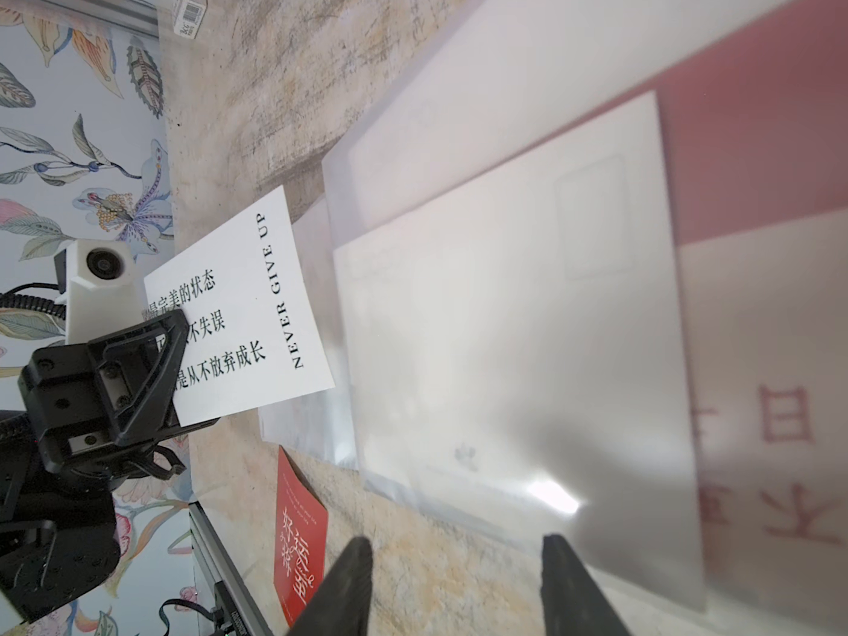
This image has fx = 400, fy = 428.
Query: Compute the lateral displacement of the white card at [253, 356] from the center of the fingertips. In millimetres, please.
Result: left 105
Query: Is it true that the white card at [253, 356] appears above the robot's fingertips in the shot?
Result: yes
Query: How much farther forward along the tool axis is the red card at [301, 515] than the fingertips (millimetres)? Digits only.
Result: 158
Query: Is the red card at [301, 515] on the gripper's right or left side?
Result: left
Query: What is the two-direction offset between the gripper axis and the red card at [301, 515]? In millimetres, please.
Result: left 120 and down 167
